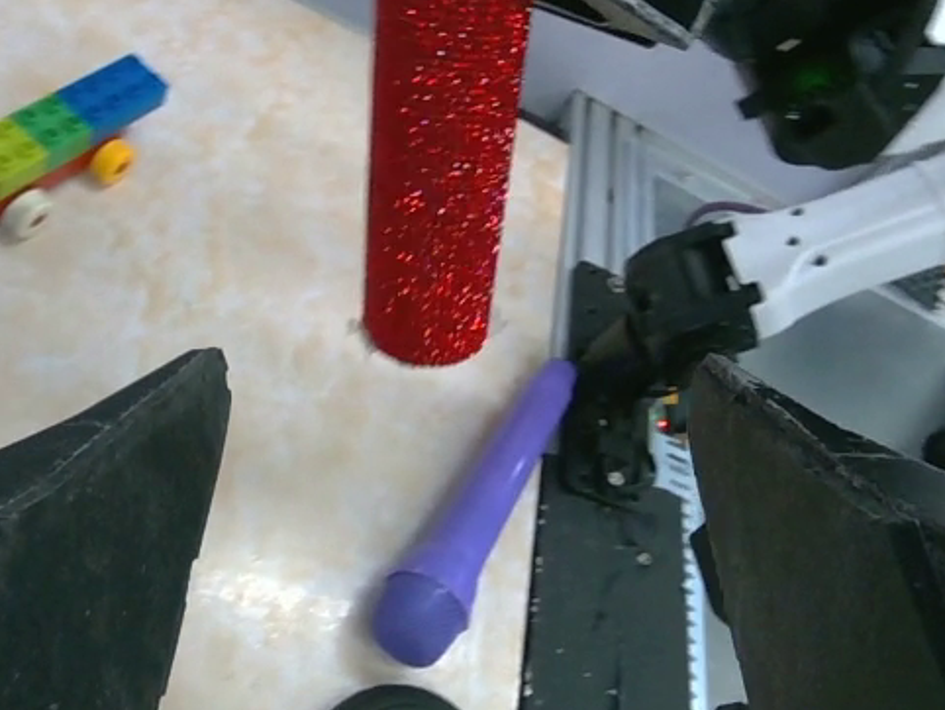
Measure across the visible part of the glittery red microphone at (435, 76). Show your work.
Actual size ≈ 3.5 cm
Edges: (376, 72), (520, 82)
Size in the image = √((520 - 376)² + (82 - 72)²) = 144 px
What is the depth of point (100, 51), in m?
0.58
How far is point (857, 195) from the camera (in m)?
0.50
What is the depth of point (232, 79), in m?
0.62
